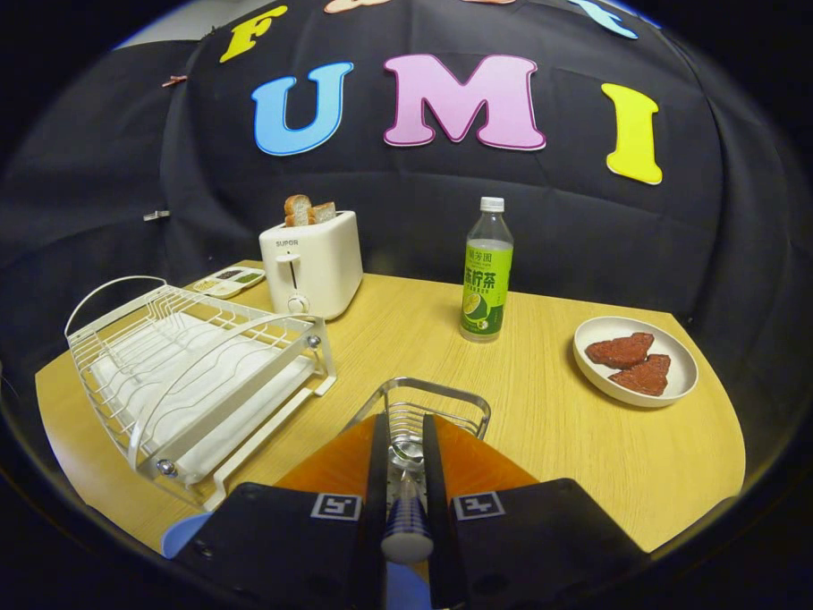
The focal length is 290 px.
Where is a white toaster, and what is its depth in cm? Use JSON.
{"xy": [310, 267], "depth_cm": 39.3}
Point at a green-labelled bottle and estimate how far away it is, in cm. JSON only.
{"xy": [487, 277], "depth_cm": 34.4}
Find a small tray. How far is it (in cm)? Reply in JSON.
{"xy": [229, 281], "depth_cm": 57.6}
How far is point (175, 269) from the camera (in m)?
0.822
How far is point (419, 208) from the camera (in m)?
0.592
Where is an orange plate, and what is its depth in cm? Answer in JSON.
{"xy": [324, 471], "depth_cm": 8.5}
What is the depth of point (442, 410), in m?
0.269
